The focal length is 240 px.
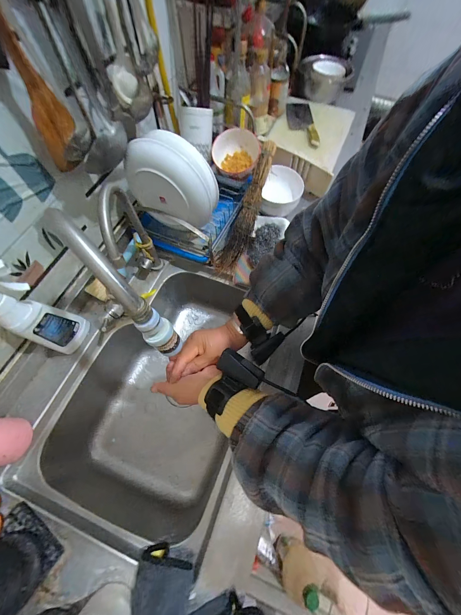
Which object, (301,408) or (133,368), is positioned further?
(133,368)

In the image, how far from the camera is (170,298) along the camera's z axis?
0.741m

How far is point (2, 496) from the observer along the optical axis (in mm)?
440

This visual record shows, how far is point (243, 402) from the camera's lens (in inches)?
13.29

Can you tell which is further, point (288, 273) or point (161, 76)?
point (161, 76)

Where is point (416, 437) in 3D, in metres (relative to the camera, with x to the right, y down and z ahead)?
(0.134, 0.094, 0.172)

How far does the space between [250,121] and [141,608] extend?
111.9cm

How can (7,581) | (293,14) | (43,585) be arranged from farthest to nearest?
(293,14)
(43,585)
(7,581)

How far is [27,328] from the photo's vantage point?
0.421 metres

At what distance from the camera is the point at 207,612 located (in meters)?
0.371

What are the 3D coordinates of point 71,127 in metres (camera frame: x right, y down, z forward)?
(-0.265, -0.299, 0.399)

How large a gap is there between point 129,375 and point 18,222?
470mm

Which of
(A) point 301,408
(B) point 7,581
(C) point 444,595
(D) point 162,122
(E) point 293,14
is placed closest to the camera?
(C) point 444,595

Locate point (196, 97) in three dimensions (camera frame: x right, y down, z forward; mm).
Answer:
(-95, -585, 669)

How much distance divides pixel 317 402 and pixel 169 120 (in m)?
1.102

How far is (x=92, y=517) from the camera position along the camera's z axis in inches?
17.61

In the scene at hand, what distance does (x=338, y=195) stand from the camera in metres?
0.291

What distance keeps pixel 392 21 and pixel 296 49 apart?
2.257ft

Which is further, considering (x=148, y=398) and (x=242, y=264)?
(x=148, y=398)

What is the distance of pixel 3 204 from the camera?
38.9 centimetres

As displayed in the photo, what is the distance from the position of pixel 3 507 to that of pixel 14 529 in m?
0.046

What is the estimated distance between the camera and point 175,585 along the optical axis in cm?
37.9

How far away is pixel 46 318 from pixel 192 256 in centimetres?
33.9
